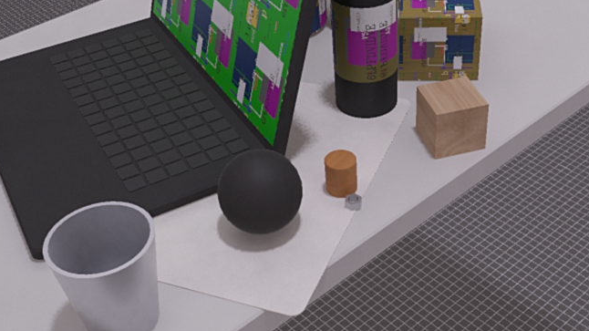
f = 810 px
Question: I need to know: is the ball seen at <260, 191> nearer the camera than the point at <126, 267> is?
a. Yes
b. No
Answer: b.

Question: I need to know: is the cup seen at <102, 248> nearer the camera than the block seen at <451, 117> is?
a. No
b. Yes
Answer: b.

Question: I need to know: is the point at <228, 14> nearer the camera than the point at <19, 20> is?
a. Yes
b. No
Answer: a.

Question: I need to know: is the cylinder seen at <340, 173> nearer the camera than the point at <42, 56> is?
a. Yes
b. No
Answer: a.

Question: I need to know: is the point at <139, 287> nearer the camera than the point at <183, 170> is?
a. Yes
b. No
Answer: a.

